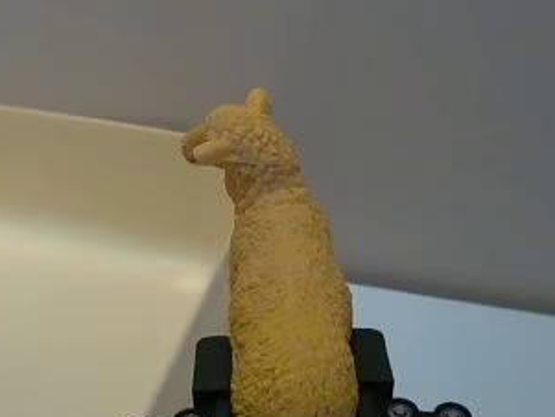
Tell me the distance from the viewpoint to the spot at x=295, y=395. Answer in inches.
5.9 inches

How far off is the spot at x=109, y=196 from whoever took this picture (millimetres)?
397 millimetres

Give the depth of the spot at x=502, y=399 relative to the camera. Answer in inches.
13.4 inches

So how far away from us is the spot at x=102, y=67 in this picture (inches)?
14.3 inches

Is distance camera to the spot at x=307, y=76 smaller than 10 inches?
No

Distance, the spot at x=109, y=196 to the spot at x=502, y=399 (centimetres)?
22.7 centimetres

